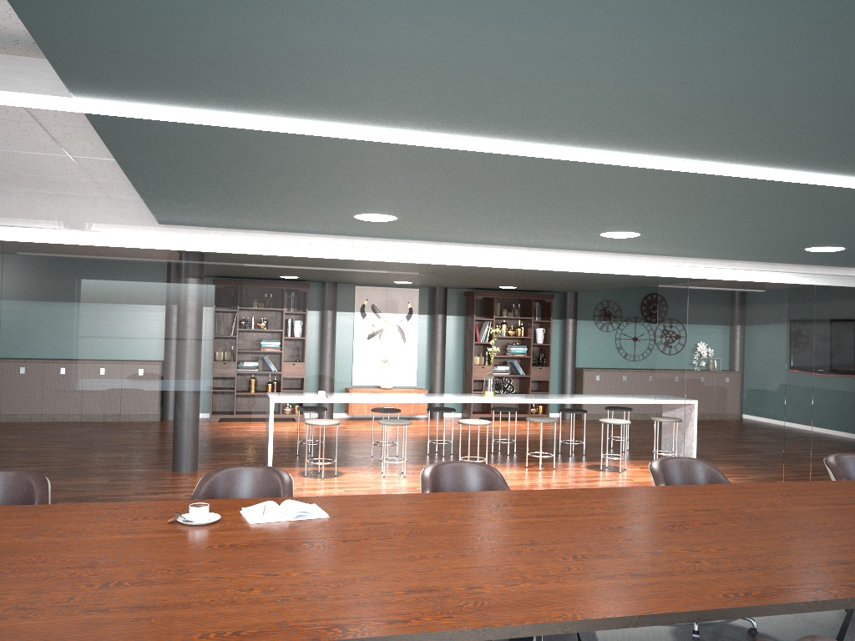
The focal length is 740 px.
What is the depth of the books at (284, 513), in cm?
268.4
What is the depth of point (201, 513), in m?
2.532
